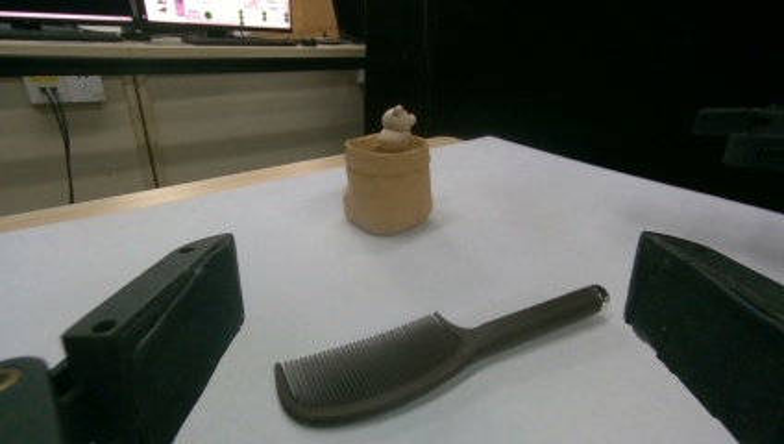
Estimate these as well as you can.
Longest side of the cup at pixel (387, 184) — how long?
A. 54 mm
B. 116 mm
B. 116 mm
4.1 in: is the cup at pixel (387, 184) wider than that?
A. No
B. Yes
A. No
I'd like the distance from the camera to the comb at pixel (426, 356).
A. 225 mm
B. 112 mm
A. 225 mm
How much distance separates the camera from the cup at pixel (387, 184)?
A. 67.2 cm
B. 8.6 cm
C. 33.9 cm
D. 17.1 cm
C. 33.9 cm
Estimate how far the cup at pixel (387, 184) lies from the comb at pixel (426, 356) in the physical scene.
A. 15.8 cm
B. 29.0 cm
A. 15.8 cm
